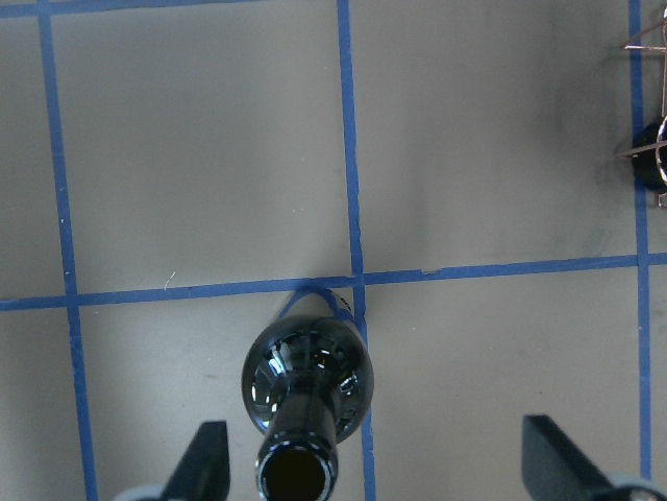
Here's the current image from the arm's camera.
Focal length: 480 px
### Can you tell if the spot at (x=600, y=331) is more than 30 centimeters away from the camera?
yes

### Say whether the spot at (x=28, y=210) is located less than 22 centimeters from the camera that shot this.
no

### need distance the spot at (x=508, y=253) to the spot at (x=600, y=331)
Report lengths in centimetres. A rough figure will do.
11 centimeters

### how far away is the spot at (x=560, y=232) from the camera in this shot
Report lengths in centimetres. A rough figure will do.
41 centimeters

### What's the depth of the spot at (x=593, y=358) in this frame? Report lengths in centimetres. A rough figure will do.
42 centimeters

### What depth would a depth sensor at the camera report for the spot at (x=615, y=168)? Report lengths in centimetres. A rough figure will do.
41 centimeters

